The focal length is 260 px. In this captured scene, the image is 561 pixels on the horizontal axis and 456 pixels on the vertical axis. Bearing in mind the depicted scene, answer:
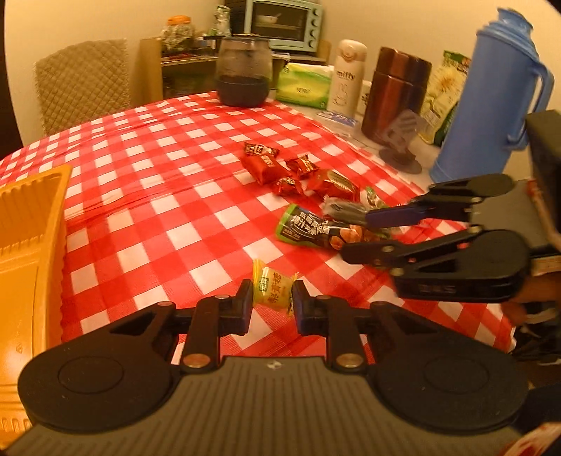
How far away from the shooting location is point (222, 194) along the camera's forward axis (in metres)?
0.301

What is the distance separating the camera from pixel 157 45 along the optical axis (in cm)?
74.0

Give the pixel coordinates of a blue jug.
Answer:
[491, 105]

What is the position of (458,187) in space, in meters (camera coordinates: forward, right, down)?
(0.184, 0.160, -0.029)

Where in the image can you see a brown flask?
(396, 91)

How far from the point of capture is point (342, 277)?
23.0 centimetres

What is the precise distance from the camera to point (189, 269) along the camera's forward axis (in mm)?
219

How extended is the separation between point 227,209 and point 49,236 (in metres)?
0.185

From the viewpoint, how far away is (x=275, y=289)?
15.1cm

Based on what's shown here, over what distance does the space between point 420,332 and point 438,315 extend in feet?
0.580

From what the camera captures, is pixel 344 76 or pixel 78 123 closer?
pixel 344 76

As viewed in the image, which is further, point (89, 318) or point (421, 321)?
point (89, 318)

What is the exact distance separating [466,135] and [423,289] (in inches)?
13.42

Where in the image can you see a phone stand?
[400,154]

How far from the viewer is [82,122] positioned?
83.9 cm

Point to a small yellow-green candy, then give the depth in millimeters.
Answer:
[272,289], 150 millimeters

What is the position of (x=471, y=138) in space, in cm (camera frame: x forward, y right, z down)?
(31.0, 31.3, -13.2)

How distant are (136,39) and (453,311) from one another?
1491 mm

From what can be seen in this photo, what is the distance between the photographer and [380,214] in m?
0.216

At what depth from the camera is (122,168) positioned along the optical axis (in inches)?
12.80

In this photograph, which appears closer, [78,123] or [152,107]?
[152,107]
